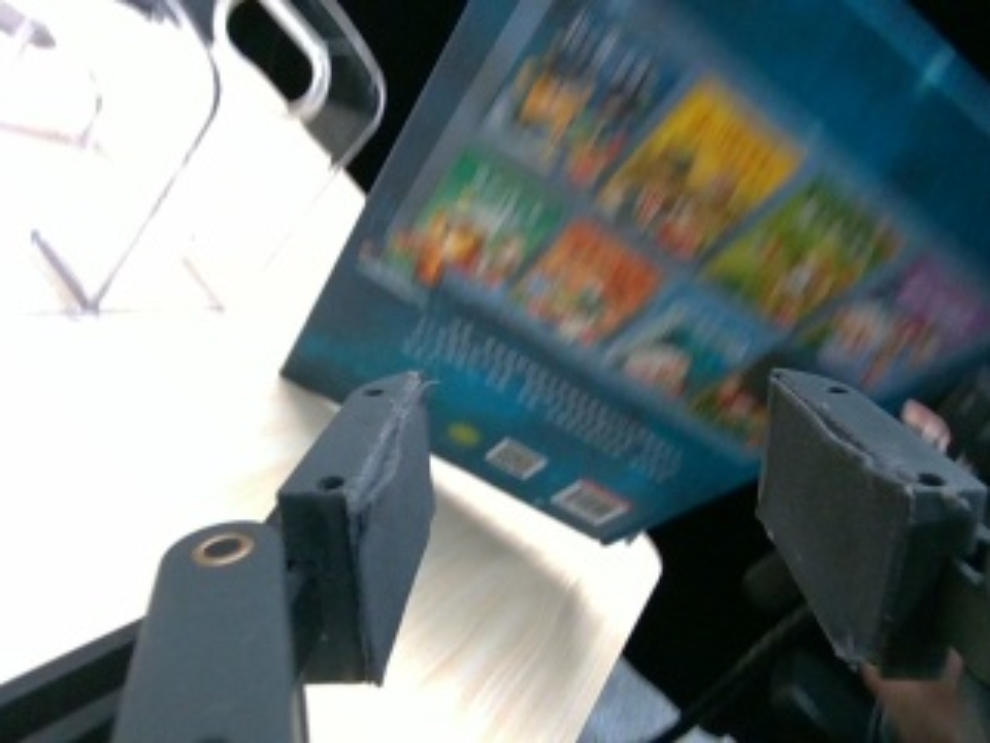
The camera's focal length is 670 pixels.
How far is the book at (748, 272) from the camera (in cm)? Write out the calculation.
True size ≈ 24.7 cm
Edge pixels: (418, 99), (953, 379)
Apparent size = sqrt((953 - 418)^2 + (379 - 99)^2) = 604 px
Depth = focal length * true size / apparent size = 670 * 24.7 / 604 = 27.4 cm
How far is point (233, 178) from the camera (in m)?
0.465
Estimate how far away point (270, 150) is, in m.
0.540
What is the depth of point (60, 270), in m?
0.295
